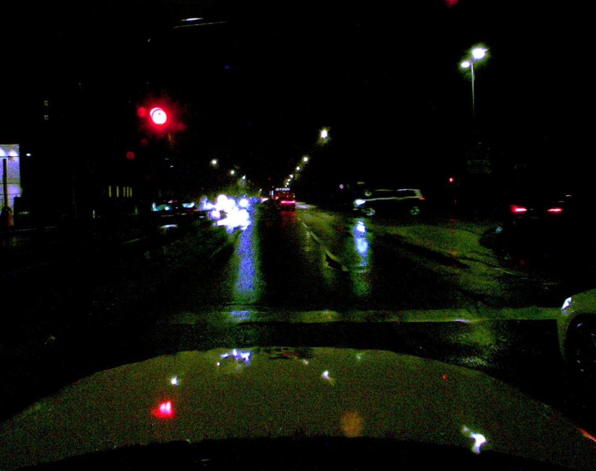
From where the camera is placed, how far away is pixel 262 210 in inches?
1662

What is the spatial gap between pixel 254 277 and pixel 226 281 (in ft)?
1.78

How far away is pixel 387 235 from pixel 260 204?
1094 inches

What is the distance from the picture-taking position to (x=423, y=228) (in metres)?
17.9

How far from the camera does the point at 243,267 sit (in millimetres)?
9062

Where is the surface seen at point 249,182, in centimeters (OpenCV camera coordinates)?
(-519, -566, 4174)

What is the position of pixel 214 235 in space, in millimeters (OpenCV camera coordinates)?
(-2880, 12, 13622)

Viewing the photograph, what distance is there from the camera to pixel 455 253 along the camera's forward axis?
10.6 meters

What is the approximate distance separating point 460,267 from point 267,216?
34.4 m

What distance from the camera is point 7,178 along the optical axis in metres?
27.2

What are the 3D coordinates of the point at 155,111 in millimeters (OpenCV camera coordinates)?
(-3142, -2709, 8370)

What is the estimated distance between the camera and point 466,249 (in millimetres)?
11355

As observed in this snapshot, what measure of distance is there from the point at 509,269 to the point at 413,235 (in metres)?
6.83

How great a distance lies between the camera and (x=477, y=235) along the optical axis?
14.8 metres

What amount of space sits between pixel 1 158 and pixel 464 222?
101 ft

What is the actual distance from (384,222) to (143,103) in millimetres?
15719

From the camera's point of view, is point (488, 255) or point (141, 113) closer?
point (141, 113)

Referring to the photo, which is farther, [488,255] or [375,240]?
[375,240]

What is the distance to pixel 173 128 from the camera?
28.5 ft

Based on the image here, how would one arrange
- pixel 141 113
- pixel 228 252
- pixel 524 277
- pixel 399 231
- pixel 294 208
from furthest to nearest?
1. pixel 294 208
2. pixel 399 231
3. pixel 228 252
4. pixel 141 113
5. pixel 524 277

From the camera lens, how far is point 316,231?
56.6ft

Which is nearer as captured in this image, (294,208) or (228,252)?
(228,252)

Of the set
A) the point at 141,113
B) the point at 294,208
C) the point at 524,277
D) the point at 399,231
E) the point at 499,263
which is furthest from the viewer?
the point at 294,208
